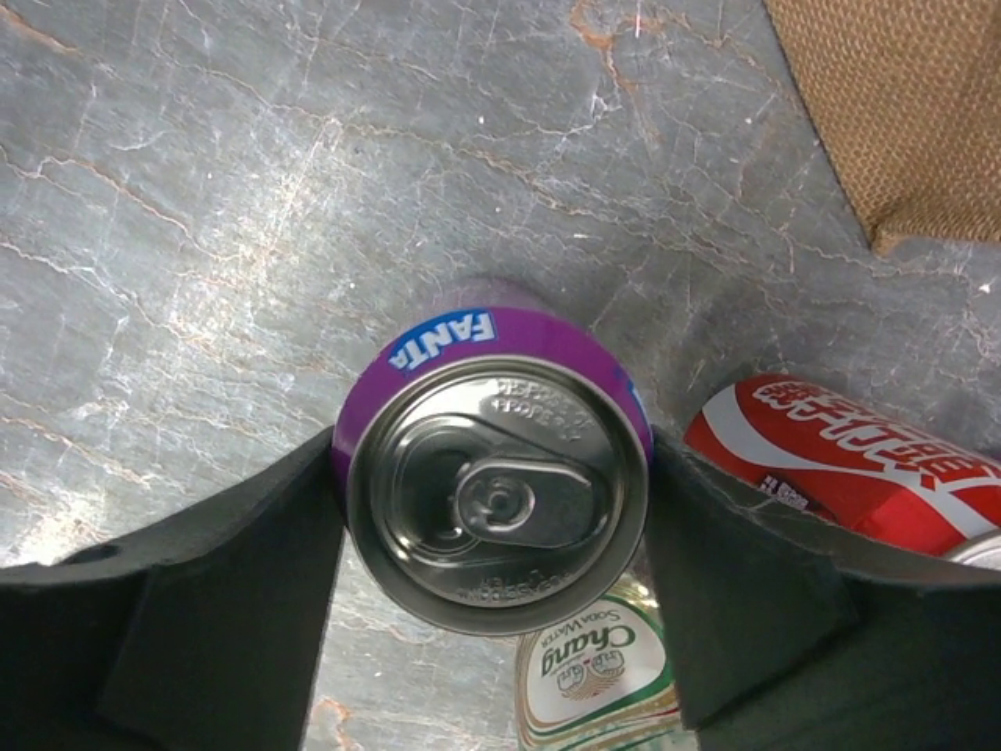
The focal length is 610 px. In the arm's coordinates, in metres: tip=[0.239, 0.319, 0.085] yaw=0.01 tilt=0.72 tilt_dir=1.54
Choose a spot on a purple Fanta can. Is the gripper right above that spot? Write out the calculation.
Purple Fanta can: pixel (498, 471)
Spot straight below the gripper: (492, 446)
Offset right in the image ≈ 0.000 m
Offset up in the image ≈ 0.006 m (measured in the arm's xy plane; from this camera angle, the point appears below the landing spot)
Image right, in the arm's axes = (cos(yaw), sin(yaw)) = (cos(0.01), sin(0.01)) = (1.000, 0.010)
Image up, in the arm's axes = (-sin(yaw), cos(yaw)) = (-0.010, 1.000)
Move = offset right * image right + offset up * image up = 0.000 * (1.000, 0.010) + 0.006 * (-0.010, 1.000) = (0.000, 0.006) m
Goal = tip + move = (0.239, 0.319) + (0.000, 0.006) = (0.239, 0.325) m
Distance to move = sqrt(0.000^2 + 0.006^2) = 0.006 m
Lined up (within 0.02 m)? 0.006 < 0.02, so yes
